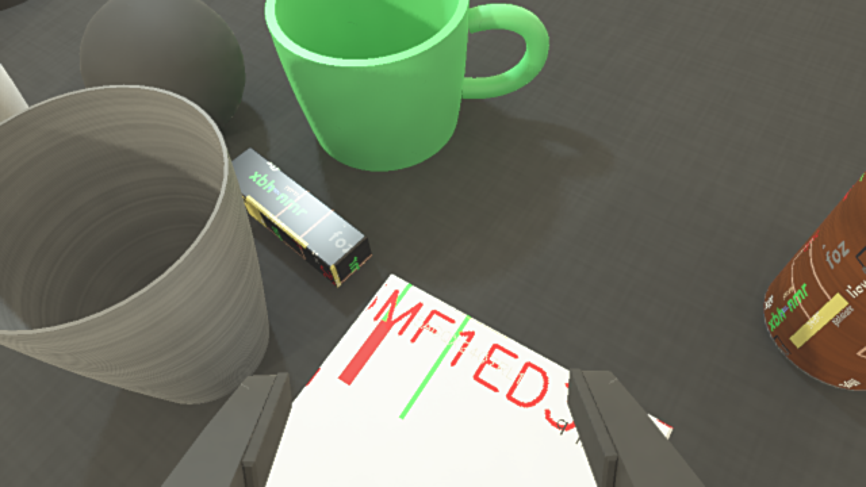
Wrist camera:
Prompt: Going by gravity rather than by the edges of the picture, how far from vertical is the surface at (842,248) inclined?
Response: ~0 degrees

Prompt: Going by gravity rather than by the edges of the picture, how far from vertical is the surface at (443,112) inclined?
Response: ~6 degrees

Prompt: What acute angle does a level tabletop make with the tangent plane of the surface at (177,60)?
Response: ~50 degrees

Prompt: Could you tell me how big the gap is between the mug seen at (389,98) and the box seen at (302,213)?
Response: ~25 mm

